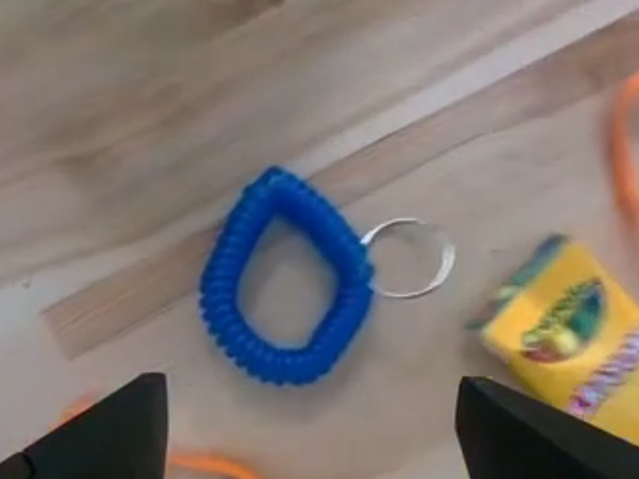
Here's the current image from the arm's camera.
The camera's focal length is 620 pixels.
Q: Which way should the camera pan to push the yellow crayon pack out of the frame as quickly as possible: left or right?
A: Left
Q: If a grasp were aimed at the exact centre of this view, on which side of the gripper would the yellow crayon pack be, right or left?
A: Right
